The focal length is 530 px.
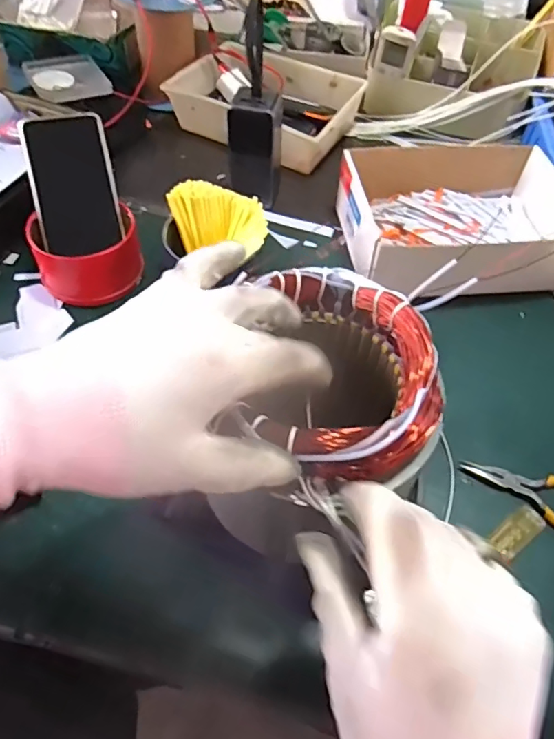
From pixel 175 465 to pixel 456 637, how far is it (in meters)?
0.13

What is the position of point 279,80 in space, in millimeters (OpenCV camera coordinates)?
(3, -425, 747)

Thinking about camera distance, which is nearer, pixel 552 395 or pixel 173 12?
pixel 552 395

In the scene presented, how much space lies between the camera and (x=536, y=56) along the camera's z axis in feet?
2.36

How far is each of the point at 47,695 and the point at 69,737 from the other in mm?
41

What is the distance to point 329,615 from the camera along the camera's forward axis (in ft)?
0.76

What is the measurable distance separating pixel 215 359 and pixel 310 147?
510 mm

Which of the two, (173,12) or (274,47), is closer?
(173,12)

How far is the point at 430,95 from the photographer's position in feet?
2.40

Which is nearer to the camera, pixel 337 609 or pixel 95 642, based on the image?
pixel 337 609

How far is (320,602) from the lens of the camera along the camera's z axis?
237 mm

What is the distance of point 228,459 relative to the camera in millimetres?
249

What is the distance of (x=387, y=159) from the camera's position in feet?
1.99

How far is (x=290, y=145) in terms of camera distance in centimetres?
65.3

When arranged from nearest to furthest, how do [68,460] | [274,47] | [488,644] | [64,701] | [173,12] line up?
[488,644]
[68,460]
[64,701]
[173,12]
[274,47]

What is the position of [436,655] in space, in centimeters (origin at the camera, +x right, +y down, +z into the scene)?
(5.6, 10.0, 18.9)

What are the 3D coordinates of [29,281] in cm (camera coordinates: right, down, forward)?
(-26.3, -9.5, 56.3)

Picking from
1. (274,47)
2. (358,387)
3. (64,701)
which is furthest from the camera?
(274,47)

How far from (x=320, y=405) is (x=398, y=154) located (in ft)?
1.26

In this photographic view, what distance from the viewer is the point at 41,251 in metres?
0.53

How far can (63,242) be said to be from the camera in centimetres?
52.8

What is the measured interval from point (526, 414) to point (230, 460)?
35.1 cm

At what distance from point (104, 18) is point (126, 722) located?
909 millimetres
